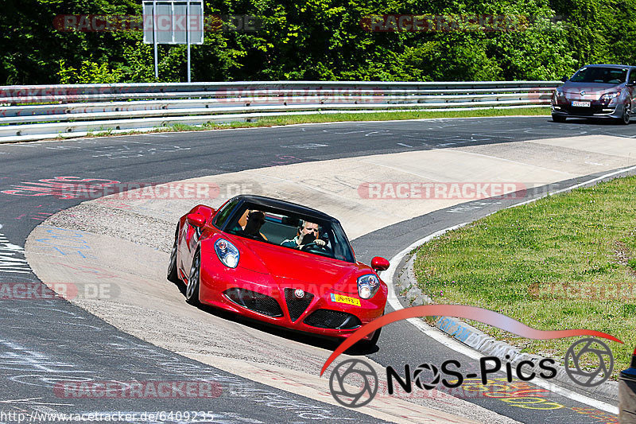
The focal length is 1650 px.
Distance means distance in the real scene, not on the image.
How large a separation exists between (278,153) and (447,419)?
94.8 ft

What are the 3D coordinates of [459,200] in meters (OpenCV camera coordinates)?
(3.05, -0.26, 35.75)

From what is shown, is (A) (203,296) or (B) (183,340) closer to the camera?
(B) (183,340)

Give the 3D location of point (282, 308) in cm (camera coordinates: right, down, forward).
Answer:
(-33, 91, 1556)

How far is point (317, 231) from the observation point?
18422 mm

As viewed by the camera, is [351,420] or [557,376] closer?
[351,420]

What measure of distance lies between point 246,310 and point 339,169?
850 inches

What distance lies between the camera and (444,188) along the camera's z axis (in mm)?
36719

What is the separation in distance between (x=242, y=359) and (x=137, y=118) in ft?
109

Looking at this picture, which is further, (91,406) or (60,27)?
(60,27)

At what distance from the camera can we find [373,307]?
16391 millimetres

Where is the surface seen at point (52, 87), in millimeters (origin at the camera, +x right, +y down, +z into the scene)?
(-6486, -3034, 40437)

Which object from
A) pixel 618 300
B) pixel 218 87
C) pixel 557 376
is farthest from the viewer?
pixel 218 87

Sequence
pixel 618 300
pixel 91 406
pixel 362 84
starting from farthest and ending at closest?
pixel 362 84
pixel 618 300
pixel 91 406

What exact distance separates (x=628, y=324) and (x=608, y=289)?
293 cm

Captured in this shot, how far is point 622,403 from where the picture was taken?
8.12m

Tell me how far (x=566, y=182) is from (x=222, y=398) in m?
29.3

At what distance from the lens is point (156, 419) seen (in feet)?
32.1

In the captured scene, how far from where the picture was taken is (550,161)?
44.0 m

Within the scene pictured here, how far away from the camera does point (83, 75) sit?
6281 centimetres

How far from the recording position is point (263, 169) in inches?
1409

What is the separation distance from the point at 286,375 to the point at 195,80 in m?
58.3

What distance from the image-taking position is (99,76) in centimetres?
5928
